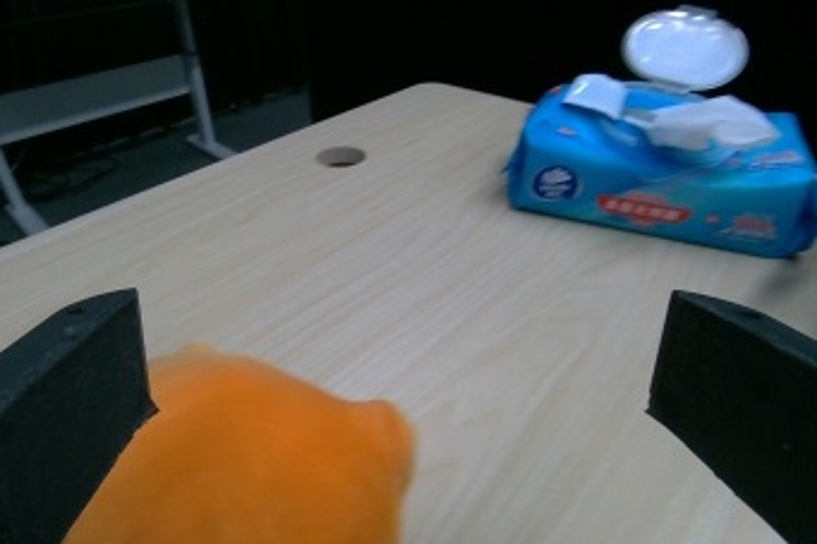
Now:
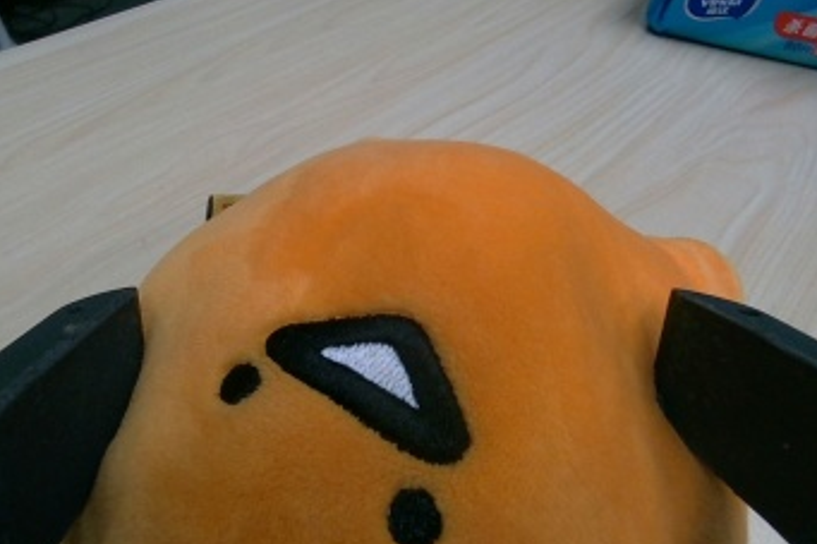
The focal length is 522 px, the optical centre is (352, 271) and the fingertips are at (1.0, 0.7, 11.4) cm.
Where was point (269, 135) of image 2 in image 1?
[184, 318]
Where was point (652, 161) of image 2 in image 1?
[493, 324]
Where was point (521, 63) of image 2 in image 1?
[400, 242]
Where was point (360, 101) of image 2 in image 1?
[264, 284]
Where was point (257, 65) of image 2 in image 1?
[185, 257]
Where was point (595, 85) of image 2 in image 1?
[458, 258]
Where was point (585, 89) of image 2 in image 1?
[449, 263]
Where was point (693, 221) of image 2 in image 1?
[517, 377]
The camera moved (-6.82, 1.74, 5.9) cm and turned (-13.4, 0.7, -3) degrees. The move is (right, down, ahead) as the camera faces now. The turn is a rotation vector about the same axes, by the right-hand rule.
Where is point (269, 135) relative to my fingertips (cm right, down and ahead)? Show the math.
Match in image 1: (184, 318)
Lens distortion: small
Corrected for the turn = (184, 318) rotated by (13.4, -0.7, 3) degrees = (176, 186)
Shift in x = 176 - 269 = -93 px
Pixels from centre = 176 - 352 = -176 px
Depth = (focal length × move right - pixels from centre × move ahead) / shift = (522 × (-6.82) - (-176) × 5.9) / (-93) = (-3560.04 - (-1038.4)) / (-93) = -2521.64 / (-93) = 27.1 cm
Right of the camera = (x - centre x) × depth / focal length = (269 - 352) × 27.1 / 522 = -4.3 cm
Down from the camera = (y - centre y) × depth / focal length = (135 - 271) × 27.1 / 522 = -7.1 cm
From the fingertips = (right, down, depth) - fingertips = (-4.3, -7.1, 27.1) - (1.0, 0.7, 11.4) = (-5.3, -7.8, 15.7) cm
Between the fingers? no
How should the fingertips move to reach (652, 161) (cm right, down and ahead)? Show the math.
Match in image 1: (493, 324)
Lens distortion: small
Corrected for the turn = (493, 324) rotated by (13.4, -0.7, 3) degrees = (487, 209)
Shift in x = 487 - 652 = -165 px
Pixels from centre = 487 - 352 = 135 px
Depth = (focal length × move right - pixels from centre × move ahead) / shift = (522 × (-6.82) - 135 × 5.9) / (-165) = (-3560.04 - 796.5) / (-165) = -4356.54 / (-165) = 26.4 cm
Right of the camera = (x - centre x) × depth / focal length = (652 - 352) × 26.4 / 522 = 15.2 cm
Down from the camera = (y - centre y) × depth / focal length = (161 - 271) × 26.4 / 522 = -5.6 cm
From the fingertips = (right, down, depth) - fingertips = (15.2, -5.6, 26.4) - (1.0, 0.7, 11.4) = (14.2, -6.3, 15.0) cm
Between the fingers? no
